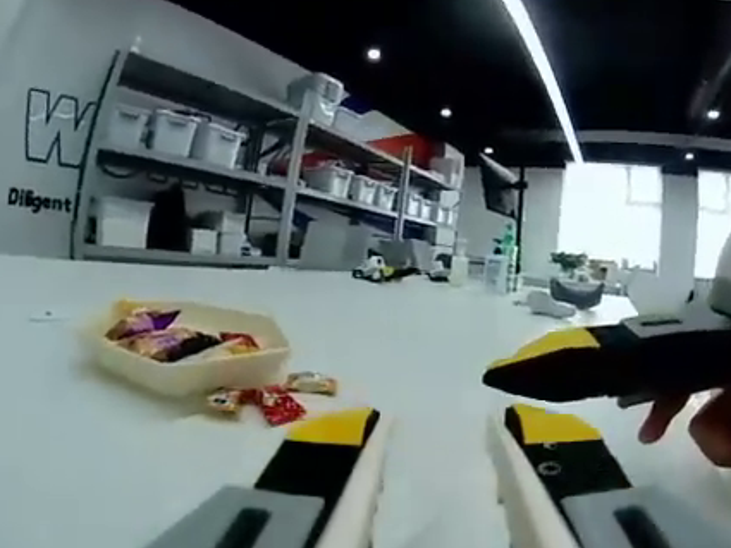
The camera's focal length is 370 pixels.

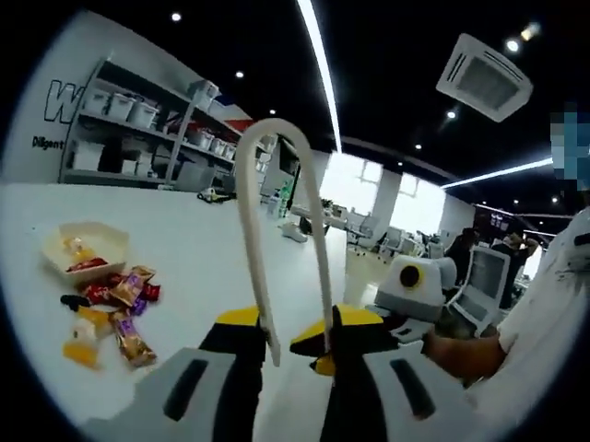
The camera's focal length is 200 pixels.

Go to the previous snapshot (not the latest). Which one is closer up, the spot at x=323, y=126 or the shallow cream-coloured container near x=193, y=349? The shallow cream-coloured container near x=193, y=349.
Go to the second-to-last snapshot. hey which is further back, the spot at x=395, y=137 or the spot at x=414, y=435 The spot at x=395, y=137.
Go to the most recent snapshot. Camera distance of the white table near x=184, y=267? About 1.1 feet.
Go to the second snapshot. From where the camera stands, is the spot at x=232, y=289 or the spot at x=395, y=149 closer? The spot at x=232, y=289.
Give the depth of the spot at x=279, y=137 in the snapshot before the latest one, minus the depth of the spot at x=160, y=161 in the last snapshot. 2.5 feet.
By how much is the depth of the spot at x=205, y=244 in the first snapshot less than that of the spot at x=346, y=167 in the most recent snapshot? 11.0 feet.
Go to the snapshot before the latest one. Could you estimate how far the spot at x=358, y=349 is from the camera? About 1.4 feet.
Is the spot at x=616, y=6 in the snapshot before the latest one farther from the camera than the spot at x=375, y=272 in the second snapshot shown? No.
